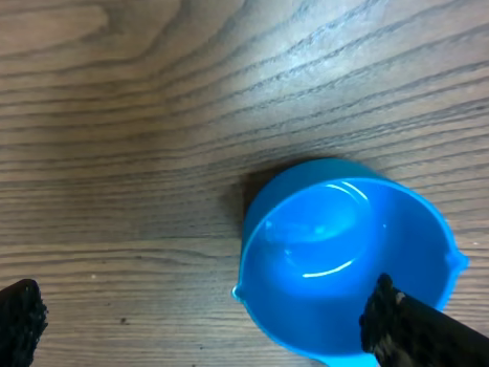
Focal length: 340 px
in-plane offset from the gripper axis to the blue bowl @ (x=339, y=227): right by 7.0 centimeters, down by 3.1 centimeters
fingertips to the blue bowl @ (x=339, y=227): 11.1 centimeters
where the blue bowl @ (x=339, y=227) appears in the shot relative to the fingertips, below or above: above
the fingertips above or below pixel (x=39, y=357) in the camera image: above
